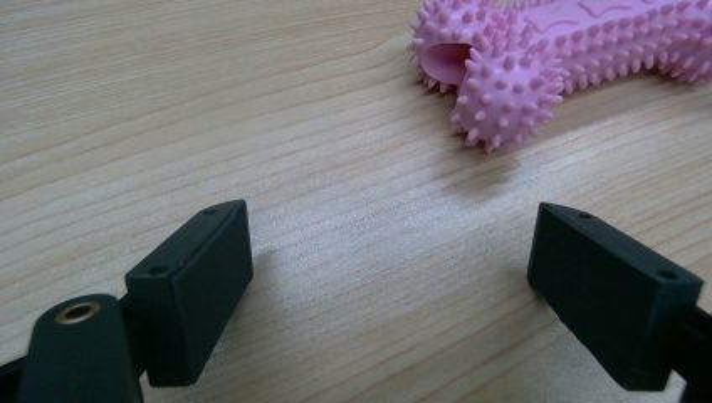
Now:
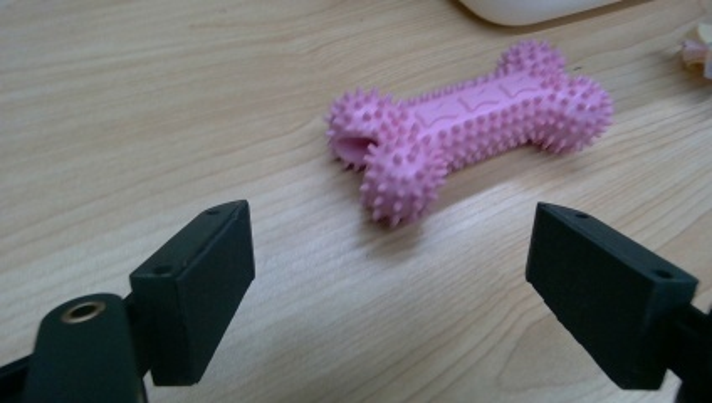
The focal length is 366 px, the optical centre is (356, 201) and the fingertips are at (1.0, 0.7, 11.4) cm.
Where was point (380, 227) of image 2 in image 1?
[472, 156]
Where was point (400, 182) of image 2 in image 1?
[511, 90]
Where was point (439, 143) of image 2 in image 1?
[556, 51]
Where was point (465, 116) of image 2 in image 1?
[590, 22]
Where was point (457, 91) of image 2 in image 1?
out of view
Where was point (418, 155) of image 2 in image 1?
[534, 61]
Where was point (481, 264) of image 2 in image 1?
[593, 204]
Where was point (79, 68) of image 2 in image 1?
out of view
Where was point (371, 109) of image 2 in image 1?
[473, 10]
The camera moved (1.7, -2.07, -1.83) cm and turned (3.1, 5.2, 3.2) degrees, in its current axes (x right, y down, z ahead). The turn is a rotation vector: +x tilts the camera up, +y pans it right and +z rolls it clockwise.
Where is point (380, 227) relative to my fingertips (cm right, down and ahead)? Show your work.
Same point in image 1: (472, 156)
Lens distortion: small
Corrected for the turn = (472, 156) rotated by (-3.1, -5.2, -3.2) degrees = (434, 172)
Parallax in y = 172 − 227 = -55 px
Pixels from centre = 172 − 201 = -29 px
Depth = (focal length × move down − pixels from centre × move ahead) / parallax = (366 × (-2.07) − (-29) × (-1.83)) / (-55) = (-757.62 − 53.07) / (-55) = -810.69 / (-55) = 14.7 cm
Right of the camera = (x − centre x) × depth / focal length = (380 − 356) × 14.7 / 366 = 1.0 cm
Down from the camera = (y − centre y) × depth / focal length = (227 − 201) × 14.7 / 366 = 1.0 cm
Offset = (right, down, depth) − fingertips = (1.0, 1.0, 14.7) − (1.0, 0.7, 11.4) = (0.0, 0.3, 3.3) cm
Between the fingers? no
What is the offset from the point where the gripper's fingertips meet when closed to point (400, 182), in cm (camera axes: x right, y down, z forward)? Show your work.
Same point in image 1: (511, 90)
Lens distortion: small
Corrected for the turn = (511, 90) rotated by (-3.1, -5.2, -3.2) degrees = (466, 107)
Parallax in y = 107 − 182 = -75 px
Pixels from centre = 107 − 201 = -94 px
Depth = (focal length × move down − pixels from centre × move ahead) / parallax = (366 × (-2.07) − (-94) × (-1.83)) / (-75) = (-757.62 − 172.02) / (-75) = -929.64 / (-75) = 12.4 cm
Right of the camera = (x − centre x) × depth / focal length = (400 − 356) × 12.4 / 366 = 1.5 cm
Down from the camera = (y − centre y) × depth / focal length = (182 − 201) × 12.4 / 366 = -0.6 cm
Offset = (right, down, depth) − fingertips = (1.5, -0.6, 12.4) − (1.0, 0.7, 11.4) = (0.5, -1.3, 1.0) cm
Between the fingers? maybe
